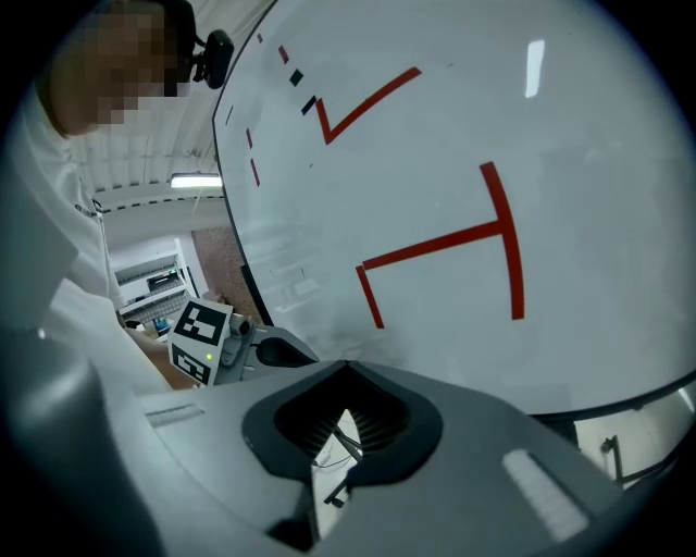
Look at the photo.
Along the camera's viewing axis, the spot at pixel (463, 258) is 11.5 cm out.
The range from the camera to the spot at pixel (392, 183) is 13.0 cm.
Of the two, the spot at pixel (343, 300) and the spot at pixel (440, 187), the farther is the spot at pixel (343, 300).
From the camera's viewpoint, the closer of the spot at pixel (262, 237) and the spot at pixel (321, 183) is the spot at pixel (321, 183).
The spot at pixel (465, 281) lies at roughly 11.9 cm from the camera.
